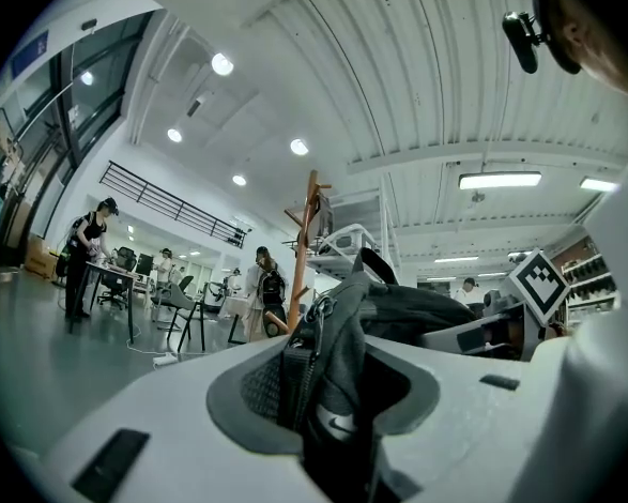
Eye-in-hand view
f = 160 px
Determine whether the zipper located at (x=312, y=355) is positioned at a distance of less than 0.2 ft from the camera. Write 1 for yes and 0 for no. 0
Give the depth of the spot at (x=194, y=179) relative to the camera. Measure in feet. 15.1 ft
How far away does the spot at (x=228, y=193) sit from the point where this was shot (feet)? 19.0 ft
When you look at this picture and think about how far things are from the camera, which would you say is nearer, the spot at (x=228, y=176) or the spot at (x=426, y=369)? the spot at (x=426, y=369)
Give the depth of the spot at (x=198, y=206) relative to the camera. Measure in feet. 15.8 ft
